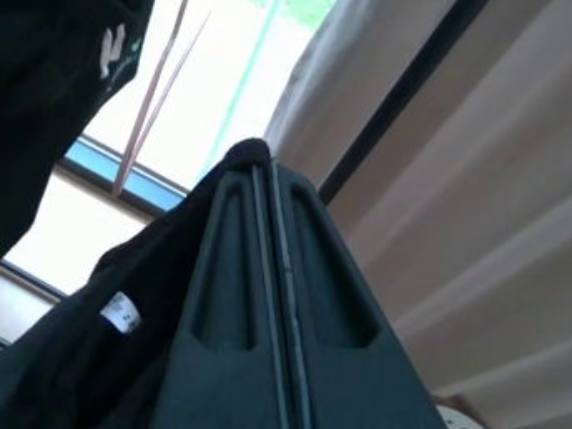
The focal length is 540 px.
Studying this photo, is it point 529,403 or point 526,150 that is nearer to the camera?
point 526,150

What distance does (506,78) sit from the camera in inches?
25.15

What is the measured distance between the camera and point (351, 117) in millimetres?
708

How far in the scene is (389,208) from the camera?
0.881 m

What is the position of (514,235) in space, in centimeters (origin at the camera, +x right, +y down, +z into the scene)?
(32.6, 2.9, 81.5)

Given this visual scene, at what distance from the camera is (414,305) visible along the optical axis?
3.402 feet

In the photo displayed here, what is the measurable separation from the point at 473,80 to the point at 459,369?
0.672 metres

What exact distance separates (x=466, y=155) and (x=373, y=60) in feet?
0.655

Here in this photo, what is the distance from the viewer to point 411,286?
1.007 meters

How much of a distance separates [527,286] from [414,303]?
0.210 m

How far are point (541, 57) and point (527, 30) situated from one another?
0.037m

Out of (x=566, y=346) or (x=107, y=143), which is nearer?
(x=566, y=346)

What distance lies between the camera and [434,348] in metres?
1.107

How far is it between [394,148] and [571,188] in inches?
8.75

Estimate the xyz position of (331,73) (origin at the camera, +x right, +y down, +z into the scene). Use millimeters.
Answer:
(55, -174, 670)

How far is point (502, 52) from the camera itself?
61.5cm

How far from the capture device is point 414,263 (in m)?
0.962

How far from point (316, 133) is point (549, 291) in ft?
1.447

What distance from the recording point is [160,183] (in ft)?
4.512

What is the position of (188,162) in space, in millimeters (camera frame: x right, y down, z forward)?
(-267, -144, 1451)
